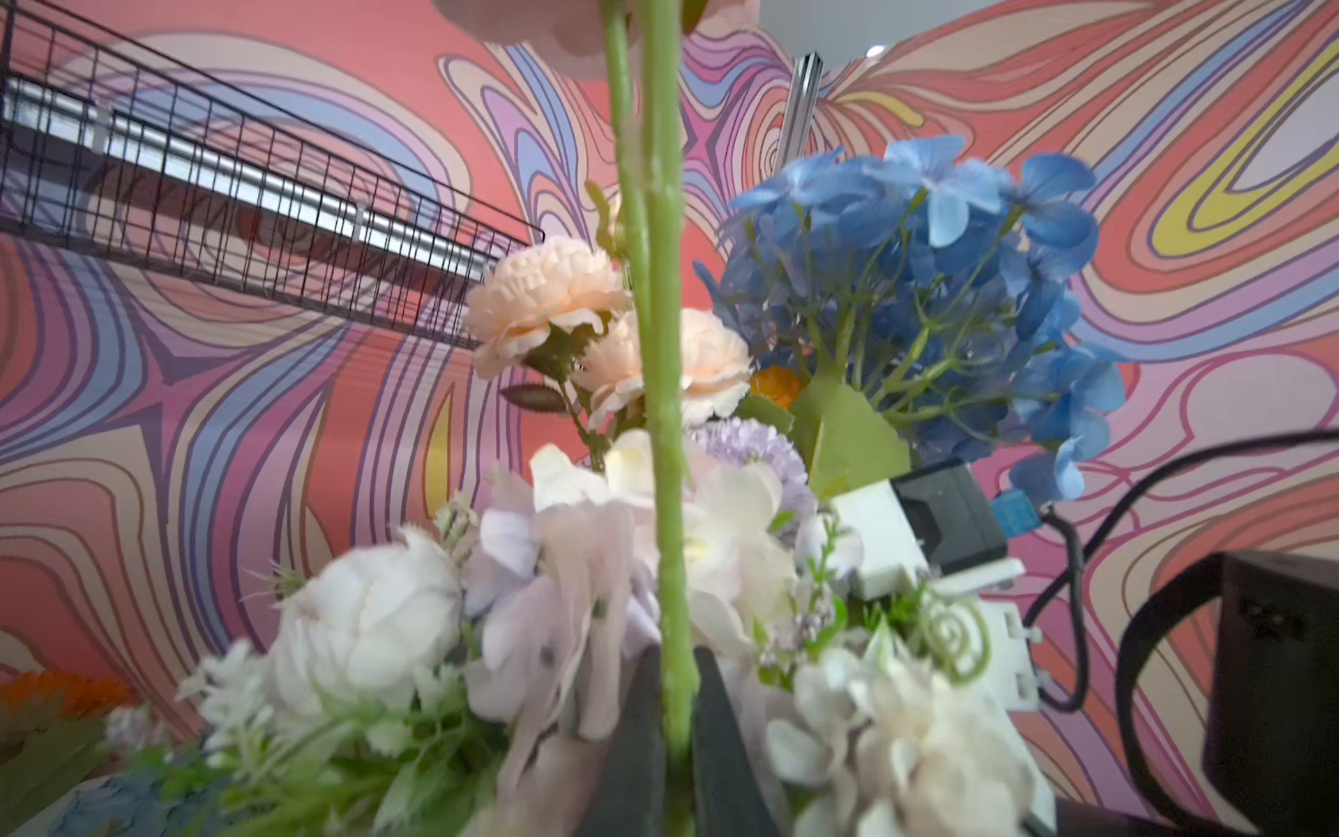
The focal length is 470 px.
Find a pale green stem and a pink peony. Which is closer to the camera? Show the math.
Pale green stem: pixel (653, 77), depth ≈ 5.8 cm
Pink peony: pixel (555, 283), depth ≈ 19.5 cm
Compare the depths: 5.8 < 19.5
Closer to the camera: pale green stem
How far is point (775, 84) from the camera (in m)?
0.79
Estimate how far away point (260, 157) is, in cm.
40.5
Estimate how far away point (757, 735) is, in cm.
9.7
